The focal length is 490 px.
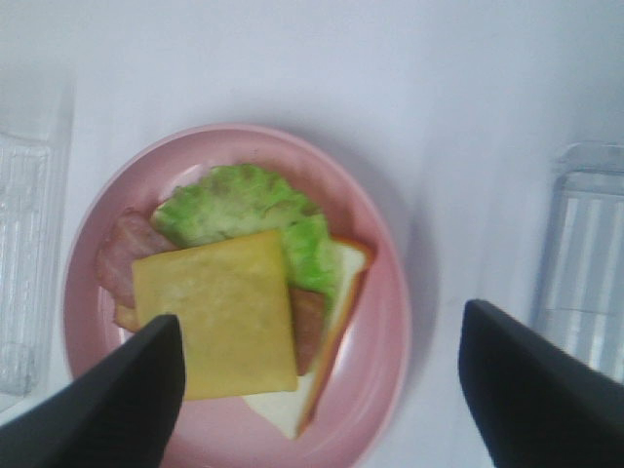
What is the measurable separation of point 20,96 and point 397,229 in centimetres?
26.7

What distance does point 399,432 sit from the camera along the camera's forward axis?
0.267m

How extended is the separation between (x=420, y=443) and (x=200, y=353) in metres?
0.127

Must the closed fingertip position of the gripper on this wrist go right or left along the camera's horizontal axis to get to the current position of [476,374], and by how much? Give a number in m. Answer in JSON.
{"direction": "right", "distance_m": 0.037}

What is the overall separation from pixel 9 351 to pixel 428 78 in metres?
0.327

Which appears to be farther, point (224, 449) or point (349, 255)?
point (224, 449)

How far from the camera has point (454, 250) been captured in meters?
0.257

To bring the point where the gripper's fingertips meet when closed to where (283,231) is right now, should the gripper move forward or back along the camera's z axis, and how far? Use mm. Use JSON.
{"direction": "forward", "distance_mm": 131}

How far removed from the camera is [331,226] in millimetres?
273

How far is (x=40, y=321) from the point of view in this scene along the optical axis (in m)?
0.332

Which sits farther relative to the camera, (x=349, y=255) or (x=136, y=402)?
(x=349, y=255)

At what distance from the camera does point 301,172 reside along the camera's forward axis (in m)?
0.271

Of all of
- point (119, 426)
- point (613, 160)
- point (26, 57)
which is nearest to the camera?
point (119, 426)

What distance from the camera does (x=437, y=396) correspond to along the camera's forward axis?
261 millimetres

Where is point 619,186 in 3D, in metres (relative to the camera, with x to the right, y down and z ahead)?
(0.146, -0.014, 0.235)

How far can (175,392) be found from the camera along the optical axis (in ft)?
0.369

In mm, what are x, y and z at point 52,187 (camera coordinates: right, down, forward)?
(-173, -19, 327)

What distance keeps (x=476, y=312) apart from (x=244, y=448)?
0.221 m

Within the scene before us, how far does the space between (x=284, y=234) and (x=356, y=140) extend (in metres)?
0.067

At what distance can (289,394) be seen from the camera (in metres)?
0.257

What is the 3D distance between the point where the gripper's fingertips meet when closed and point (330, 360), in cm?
14.5

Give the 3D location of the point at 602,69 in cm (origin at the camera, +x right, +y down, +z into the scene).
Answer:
(13.9, -7.0, 23.6)

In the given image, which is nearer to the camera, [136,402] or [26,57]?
[136,402]

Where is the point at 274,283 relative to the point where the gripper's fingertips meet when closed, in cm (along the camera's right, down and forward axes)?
(-1.9, 0.3, 12.8)

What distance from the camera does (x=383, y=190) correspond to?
267 millimetres

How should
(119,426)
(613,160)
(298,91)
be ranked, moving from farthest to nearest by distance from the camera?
(298,91) > (613,160) > (119,426)

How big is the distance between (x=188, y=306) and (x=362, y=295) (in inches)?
3.68
